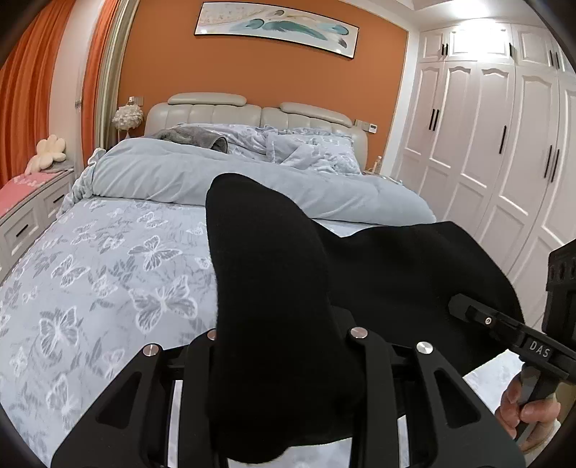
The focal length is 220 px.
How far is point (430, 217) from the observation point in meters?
0.953

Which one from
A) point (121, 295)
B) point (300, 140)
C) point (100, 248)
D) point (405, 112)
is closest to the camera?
point (121, 295)

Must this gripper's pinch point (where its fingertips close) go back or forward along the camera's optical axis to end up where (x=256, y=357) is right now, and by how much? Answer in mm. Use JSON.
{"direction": "back", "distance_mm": 67}

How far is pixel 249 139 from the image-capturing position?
121.0 centimetres

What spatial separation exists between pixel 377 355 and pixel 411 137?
8.227 feet

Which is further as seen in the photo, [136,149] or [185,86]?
[185,86]

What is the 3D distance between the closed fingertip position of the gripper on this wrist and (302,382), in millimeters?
74

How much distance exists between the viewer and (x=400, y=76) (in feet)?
5.545

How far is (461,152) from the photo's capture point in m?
1.311

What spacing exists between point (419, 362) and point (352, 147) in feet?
5.887

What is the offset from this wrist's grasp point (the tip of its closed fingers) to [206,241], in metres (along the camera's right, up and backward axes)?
(-0.244, 0.013, -0.513)

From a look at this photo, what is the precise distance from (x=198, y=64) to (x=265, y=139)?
44.87 inches

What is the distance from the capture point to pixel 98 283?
390 mm

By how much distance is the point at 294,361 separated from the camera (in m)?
0.064

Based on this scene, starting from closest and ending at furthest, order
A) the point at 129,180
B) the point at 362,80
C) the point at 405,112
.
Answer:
the point at 129,180, the point at 362,80, the point at 405,112

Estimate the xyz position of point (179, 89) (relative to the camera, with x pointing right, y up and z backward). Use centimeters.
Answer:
(-93.9, 126.7, -147.1)

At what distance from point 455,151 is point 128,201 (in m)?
2.245

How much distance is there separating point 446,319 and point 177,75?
2.219 meters

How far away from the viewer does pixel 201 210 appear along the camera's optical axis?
80.2 centimetres

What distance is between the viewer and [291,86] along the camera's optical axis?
163.5 centimetres

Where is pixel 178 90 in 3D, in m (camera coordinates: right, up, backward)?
(-0.943, 1.261, -1.473)

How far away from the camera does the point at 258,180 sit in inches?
34.25

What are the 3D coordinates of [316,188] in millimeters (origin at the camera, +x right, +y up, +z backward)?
(121, 185, -888)

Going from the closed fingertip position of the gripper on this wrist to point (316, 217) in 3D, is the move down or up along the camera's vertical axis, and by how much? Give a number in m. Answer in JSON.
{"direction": "up", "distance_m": 0.103}

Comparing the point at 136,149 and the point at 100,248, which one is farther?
the point at 136,149

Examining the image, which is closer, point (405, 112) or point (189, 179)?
point (189, 179)

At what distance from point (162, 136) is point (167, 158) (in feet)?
0.993
